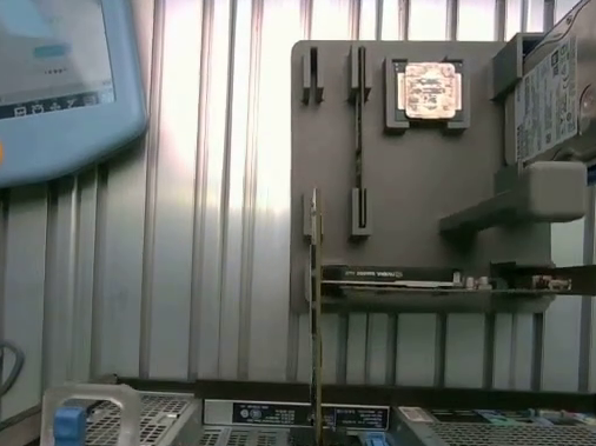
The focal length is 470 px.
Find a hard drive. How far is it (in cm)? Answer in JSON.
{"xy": [581, 105], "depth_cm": 26.8}
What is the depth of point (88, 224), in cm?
37.1
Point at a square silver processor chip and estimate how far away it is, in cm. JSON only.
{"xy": [432, 82], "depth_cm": 35.4}
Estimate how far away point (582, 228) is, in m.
0.376
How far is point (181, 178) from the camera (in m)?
0.372
